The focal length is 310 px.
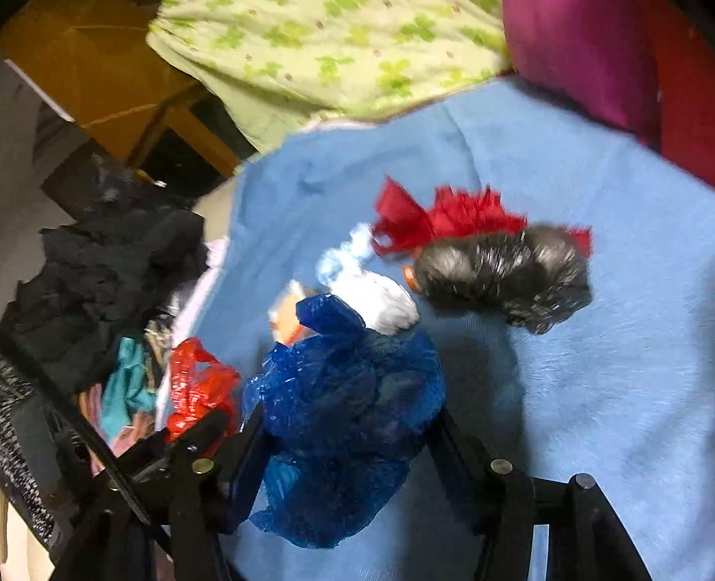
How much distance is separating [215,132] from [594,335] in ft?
3.590

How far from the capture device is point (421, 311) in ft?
0.763

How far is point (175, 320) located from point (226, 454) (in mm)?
686

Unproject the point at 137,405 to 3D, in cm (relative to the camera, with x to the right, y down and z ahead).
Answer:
(-44.0, 21.6, 46.0)

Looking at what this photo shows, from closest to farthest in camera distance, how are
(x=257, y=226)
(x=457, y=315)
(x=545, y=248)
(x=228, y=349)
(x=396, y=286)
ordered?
(x=545, y=248), (x=457, y=315), (x=396, y=286), (x=228, y=349), (x=257, y=226)

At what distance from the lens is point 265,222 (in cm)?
57.1

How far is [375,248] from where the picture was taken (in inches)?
11.14

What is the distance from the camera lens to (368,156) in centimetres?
48.4

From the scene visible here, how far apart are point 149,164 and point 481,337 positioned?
3.950 feet

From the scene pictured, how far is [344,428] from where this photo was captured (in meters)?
0.089

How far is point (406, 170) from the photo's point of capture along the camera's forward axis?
38.4 centimetres

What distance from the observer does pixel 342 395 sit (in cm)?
9.4

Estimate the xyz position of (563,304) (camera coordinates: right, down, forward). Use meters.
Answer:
(0.123, 0.005, 0.152)

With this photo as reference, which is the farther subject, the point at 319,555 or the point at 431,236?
the point at 431,236

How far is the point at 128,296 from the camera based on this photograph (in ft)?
1.787

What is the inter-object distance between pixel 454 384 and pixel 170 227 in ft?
2.434

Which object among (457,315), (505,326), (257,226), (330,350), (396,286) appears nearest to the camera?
(330,350)

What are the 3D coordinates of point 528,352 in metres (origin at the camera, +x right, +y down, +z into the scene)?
(0.106, 0.036, 0.163)

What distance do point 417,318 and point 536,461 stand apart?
135mm

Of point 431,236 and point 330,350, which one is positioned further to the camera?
point 431,236

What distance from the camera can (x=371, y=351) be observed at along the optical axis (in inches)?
4.23

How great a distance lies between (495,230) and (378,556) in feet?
0.787
